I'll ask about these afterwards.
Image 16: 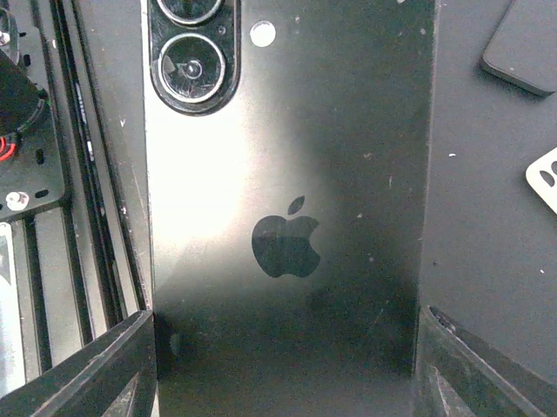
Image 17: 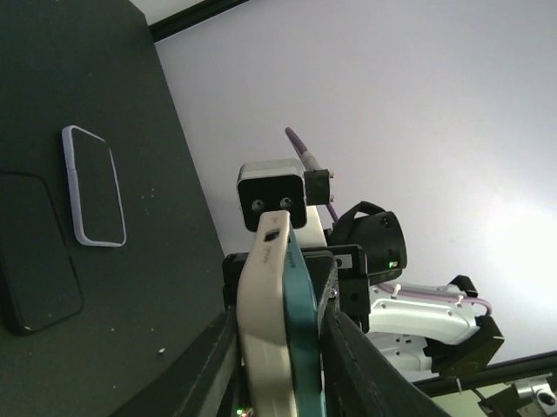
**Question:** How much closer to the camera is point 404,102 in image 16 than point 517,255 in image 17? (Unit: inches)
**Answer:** 25.8 in

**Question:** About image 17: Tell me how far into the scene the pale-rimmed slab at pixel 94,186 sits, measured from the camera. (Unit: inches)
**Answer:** 16.5 in

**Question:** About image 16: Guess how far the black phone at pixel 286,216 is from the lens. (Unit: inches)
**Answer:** 3.4 in

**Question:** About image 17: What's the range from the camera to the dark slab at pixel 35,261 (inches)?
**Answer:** 12.3 in

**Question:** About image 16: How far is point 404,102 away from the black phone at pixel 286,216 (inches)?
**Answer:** 1.6 in

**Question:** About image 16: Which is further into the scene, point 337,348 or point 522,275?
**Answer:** point 522,275

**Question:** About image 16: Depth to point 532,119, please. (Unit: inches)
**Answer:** 11.7 in

